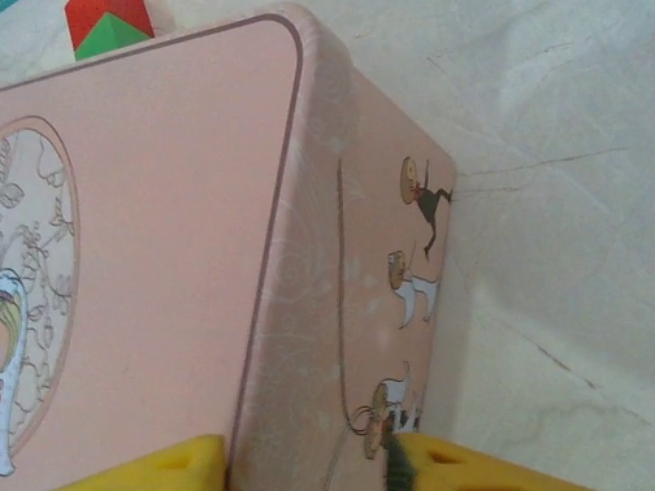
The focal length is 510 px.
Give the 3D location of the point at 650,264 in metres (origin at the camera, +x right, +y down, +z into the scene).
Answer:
(0.084, 0.005, 0.136)

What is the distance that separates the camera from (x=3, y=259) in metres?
0.155

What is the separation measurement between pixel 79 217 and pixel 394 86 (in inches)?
4.67

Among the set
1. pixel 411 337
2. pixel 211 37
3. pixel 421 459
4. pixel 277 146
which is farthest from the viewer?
pixel 411 337

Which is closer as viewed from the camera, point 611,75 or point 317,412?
point 317,412

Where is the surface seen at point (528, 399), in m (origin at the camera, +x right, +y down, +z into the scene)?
(0.057, 0.044, 0.145)

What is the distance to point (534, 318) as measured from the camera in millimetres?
149

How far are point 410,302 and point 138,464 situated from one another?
8.9 cm

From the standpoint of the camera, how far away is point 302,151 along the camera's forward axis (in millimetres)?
99

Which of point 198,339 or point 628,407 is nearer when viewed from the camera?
point 198,339

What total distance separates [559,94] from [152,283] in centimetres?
13.0

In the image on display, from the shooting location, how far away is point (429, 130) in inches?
7.07

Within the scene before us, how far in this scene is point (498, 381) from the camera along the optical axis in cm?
15.1

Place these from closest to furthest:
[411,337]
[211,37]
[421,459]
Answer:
[421,459] < [211,37] < [411,337]

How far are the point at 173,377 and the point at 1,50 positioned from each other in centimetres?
42.8

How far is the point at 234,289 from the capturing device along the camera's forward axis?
98 mm

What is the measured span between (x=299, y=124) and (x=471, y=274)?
86mm

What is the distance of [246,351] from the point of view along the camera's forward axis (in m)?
0.093

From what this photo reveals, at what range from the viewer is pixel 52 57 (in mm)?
353

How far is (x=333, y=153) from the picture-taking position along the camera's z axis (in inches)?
4.26

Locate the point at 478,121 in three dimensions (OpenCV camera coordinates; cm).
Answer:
(4.9, -4.0, 17.0)

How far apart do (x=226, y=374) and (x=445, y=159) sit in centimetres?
10.2

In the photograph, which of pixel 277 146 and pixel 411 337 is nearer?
pixel 277 146
